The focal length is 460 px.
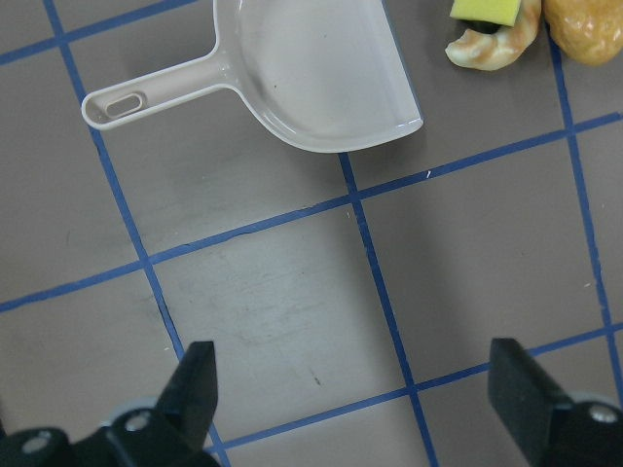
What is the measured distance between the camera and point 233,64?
17.24 inches

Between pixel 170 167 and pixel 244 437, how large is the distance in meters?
0.326

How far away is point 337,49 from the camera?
18.19 inches

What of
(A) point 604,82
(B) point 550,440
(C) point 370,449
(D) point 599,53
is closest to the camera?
(B) point 550,440

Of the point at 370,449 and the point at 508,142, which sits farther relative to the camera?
the point at 370,449

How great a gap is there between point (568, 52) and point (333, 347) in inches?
15.54

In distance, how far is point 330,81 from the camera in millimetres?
468

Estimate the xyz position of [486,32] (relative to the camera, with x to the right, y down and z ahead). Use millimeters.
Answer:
(169, -202, 461)

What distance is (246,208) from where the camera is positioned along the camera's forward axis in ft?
1.615

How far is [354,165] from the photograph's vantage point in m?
0.487

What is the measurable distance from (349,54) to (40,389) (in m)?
0.511

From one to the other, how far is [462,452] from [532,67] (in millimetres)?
450

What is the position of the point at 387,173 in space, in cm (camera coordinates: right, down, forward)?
(7.3, -6.3, 48.9)

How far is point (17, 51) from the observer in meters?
0.457

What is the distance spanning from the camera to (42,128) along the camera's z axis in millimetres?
471

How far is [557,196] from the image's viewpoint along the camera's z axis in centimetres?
49.8

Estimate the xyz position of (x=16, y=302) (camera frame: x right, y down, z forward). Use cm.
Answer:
(-33.8, 7.8, 50.5)

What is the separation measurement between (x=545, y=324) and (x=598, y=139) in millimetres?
213

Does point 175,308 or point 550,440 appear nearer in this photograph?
point 550,440

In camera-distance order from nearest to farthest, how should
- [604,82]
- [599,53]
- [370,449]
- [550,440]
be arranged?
[550,440] < [599,53] < [604,82] < [370,449]

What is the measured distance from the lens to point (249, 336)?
51.9cm

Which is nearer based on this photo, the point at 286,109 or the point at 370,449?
the point at 286,109

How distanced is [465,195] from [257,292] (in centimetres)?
25.3
